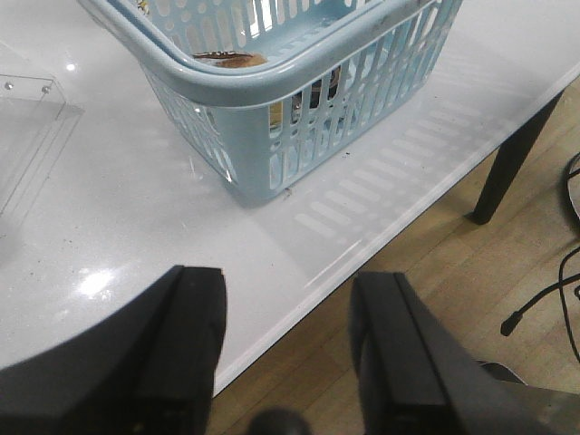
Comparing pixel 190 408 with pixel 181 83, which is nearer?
pixel 190 408

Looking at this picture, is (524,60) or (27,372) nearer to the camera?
(27,372)

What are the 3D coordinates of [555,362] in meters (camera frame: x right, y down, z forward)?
(0.642, 0.401, 1.083)

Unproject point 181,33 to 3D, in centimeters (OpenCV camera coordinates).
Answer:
(-10.8, -16.2, 44.1)

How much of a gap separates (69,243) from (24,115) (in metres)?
0.18

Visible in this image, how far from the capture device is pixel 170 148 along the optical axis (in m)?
0.47

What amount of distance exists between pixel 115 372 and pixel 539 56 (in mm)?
587

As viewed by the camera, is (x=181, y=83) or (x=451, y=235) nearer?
(x=181, y=83)

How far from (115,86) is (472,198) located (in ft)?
3.67

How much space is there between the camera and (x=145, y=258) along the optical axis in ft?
1.31

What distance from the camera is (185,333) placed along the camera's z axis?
89mm

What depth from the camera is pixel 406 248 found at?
1.26 meters

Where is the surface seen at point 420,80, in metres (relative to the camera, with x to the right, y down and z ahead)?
(0.136, -0.123, 0.470)

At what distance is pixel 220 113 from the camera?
298 millimetres

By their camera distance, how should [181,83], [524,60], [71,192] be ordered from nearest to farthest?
[181,83] → [71,192] → [524,60]

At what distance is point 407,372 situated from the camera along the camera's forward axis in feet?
0.25

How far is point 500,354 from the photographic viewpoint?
3.607 feet

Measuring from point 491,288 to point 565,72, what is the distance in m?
0.81

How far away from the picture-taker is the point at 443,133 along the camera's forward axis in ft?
1.53

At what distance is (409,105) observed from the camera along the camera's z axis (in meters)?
0.49

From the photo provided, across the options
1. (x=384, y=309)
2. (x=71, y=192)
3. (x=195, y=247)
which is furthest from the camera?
(x=71, y=192)

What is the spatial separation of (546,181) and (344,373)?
84.6cm

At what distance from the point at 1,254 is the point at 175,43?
10.02 inches
